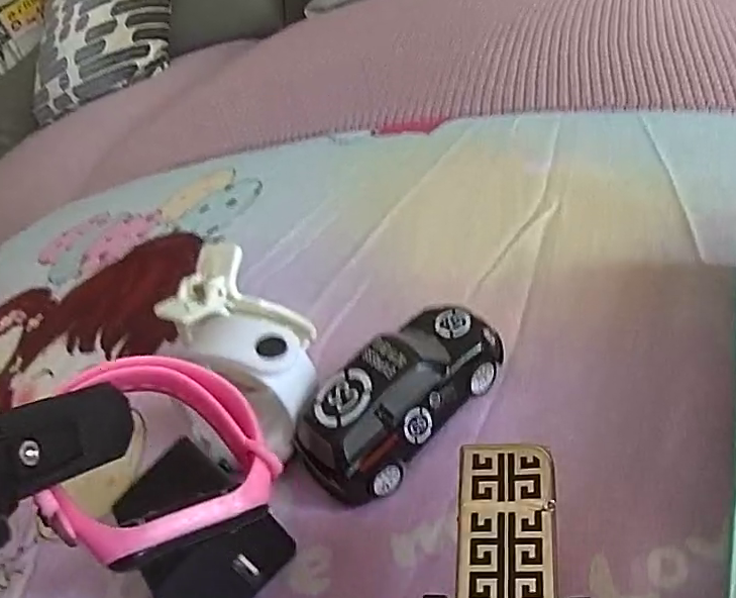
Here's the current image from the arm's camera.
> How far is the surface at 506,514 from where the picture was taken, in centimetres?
I'd say 11.4 centimetres.
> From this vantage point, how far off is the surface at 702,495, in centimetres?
Maybe 13.8 centimetres.
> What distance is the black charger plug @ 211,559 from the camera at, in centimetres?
It's about 15.7 centimetres away.
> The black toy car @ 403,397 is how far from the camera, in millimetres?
177 millimetres, roughly.
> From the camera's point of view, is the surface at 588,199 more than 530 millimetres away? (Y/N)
N
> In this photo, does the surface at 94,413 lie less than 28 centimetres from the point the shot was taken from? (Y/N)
Y
